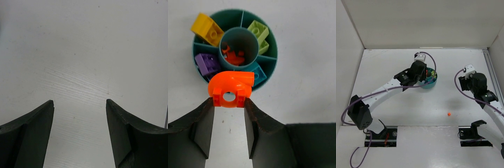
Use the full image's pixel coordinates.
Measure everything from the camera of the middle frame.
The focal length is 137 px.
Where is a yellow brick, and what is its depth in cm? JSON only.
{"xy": [207, 29], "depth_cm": 21.3}
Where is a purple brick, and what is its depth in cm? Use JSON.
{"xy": [208, 64], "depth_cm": 22.8}
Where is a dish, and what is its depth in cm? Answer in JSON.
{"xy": [230, 20], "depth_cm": 26.1}
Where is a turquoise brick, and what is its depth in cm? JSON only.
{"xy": [260, 74], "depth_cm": 24.0}
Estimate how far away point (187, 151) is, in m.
0.066
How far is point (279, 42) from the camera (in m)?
0.346
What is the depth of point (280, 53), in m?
0.346
